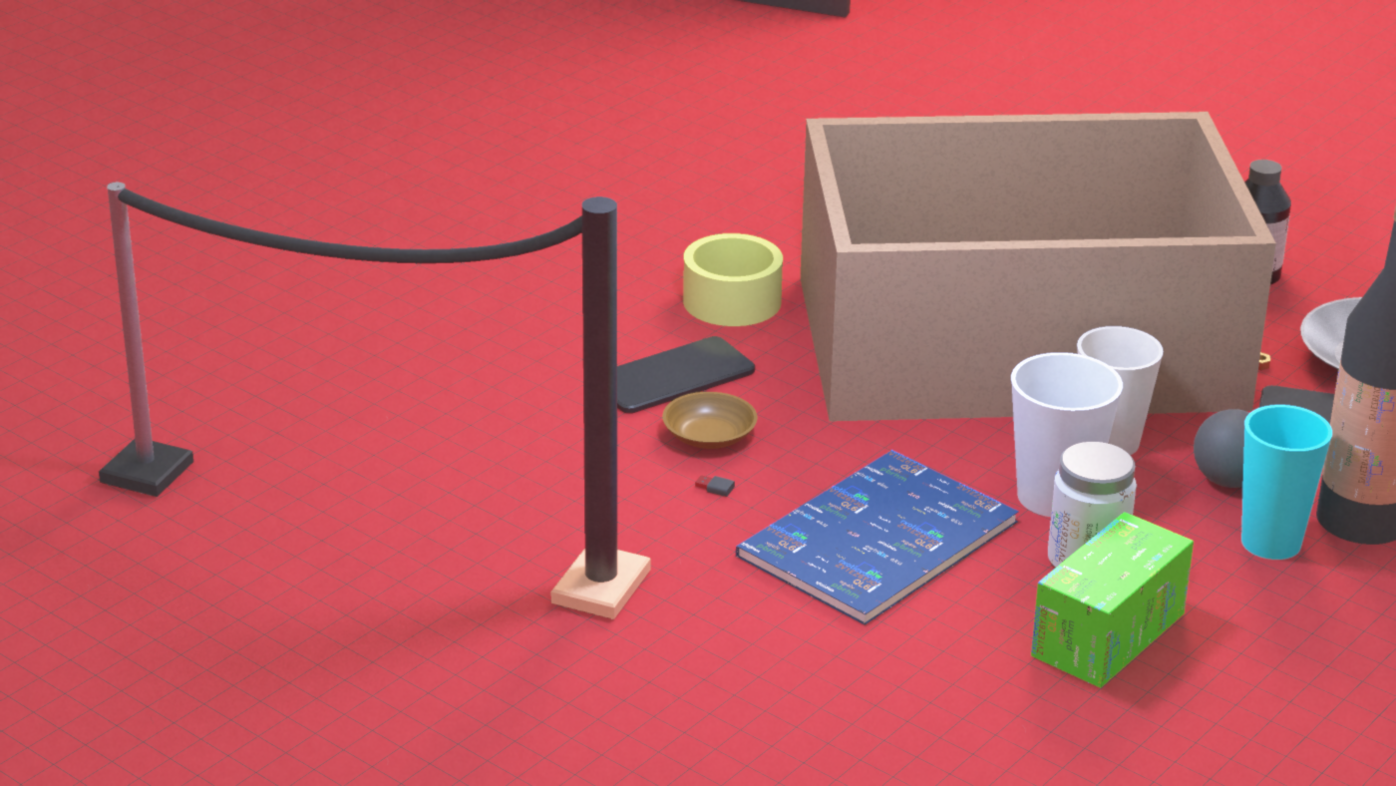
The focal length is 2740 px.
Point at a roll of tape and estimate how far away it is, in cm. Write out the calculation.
Pixel: (732, 279)
Endpoints: (684, 278), (781, 281)
Span in the image = sqrt((781 - 684)^2 + (281 - 278)^2) = 97 px
Real span: about 9.0 cm
Depth = focal length * real span / span in the image = 2740 * 9.0 / 97 = 254.2 cm
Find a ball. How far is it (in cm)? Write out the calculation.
Pixel: (1221, 448)
Endpoints: (1216, 483), (1222, 411)
Span in the image = sqrt((1222 - 1216)^2 + (483 - 411)^2) = 72 px
Real span: about 6.1 cm
Depth = focal length * real span / span in the image = 2740 * 6.1 / 72 = 232.1 cm
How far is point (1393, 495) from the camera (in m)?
2.249
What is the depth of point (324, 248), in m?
2.137
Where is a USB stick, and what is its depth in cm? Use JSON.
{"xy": [716, 485], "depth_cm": 232.1}
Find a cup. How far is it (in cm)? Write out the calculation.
Pixel: (1058, 417)
Endpoints: (1014, 434), (1109, 434)
Span in the image = 1109 - 1014 = 95 px
Real span: about 7.8 cm
Depth = focal length * real span / span in the image = 2740 * 7.8 / 95 = 225.0 cm
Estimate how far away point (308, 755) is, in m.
2.020
